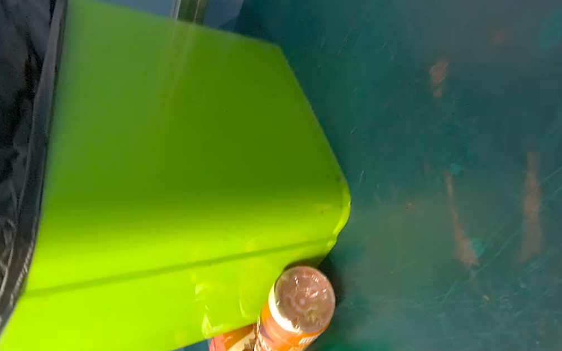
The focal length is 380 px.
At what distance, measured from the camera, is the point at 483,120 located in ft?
0.69

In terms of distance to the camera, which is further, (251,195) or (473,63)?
(251,195)

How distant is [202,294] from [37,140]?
15.7cm

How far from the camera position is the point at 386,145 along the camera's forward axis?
28.1 centimetres

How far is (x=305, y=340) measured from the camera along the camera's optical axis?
31.5 centimetres

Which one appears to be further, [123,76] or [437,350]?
[123,76]

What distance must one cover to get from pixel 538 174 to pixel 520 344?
0.288ft

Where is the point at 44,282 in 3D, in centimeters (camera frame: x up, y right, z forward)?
(-5.6, -12.9, 21.8)

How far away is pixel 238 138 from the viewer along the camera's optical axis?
0.30m

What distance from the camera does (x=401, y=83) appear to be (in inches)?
10.45

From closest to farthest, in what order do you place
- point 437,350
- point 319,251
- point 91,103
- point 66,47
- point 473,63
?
point 473,63, point 437,350, point 91,103, point 66,47, point 319,251

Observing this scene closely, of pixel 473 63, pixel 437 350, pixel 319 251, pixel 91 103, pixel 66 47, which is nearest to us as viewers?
pixel 473 63

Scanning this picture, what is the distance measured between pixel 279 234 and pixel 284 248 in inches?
0.92

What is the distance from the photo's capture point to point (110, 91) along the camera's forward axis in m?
0.28

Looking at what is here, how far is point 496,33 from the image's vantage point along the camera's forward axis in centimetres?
20.4

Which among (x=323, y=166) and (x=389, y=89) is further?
(x=323, y=166)

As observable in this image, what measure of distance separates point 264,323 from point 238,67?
0.724 feet

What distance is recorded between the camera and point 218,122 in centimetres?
30.3

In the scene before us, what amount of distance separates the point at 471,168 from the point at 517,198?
0.03 meters

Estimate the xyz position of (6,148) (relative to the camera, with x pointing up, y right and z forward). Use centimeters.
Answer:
(1.3, -14.5, 21.4)

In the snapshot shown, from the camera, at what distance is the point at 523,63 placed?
191 mm

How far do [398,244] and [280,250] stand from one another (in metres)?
0.10

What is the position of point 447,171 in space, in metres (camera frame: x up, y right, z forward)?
(0.002, 0.107, 0.233)
